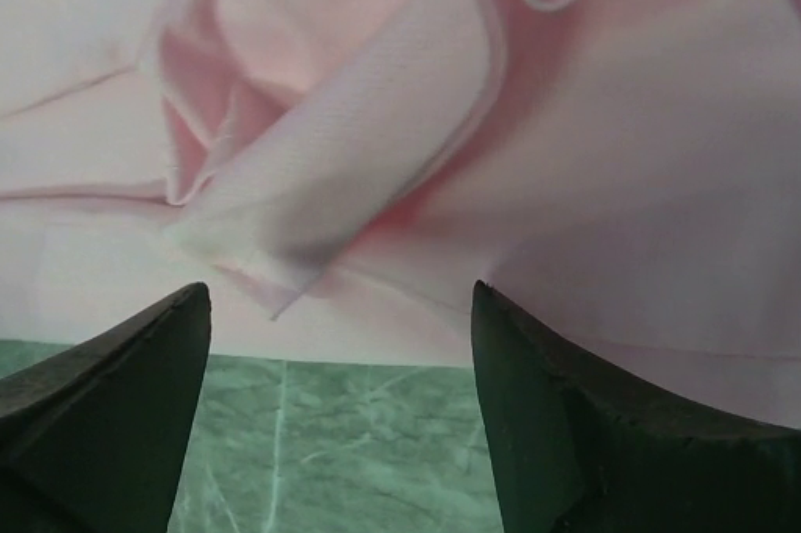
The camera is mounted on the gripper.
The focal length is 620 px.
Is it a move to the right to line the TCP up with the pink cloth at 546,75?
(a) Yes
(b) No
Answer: a
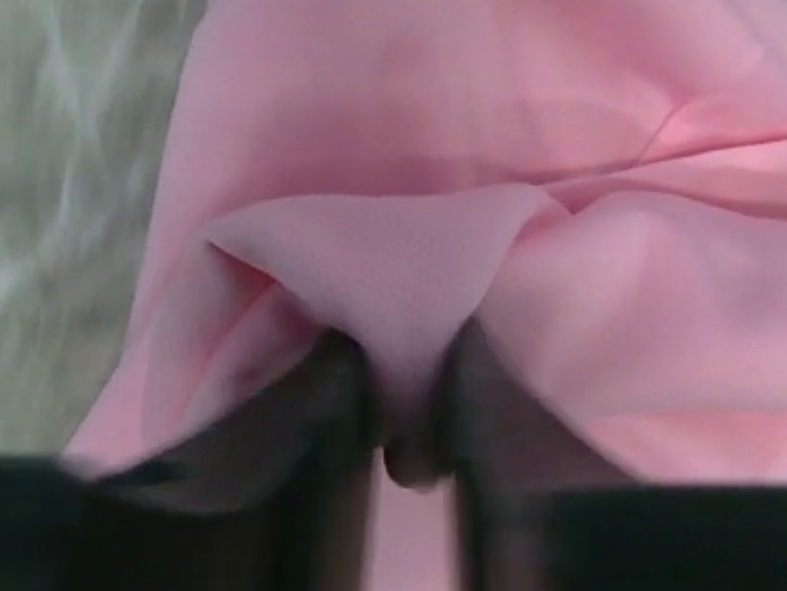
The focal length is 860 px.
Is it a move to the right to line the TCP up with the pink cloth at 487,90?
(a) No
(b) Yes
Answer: b
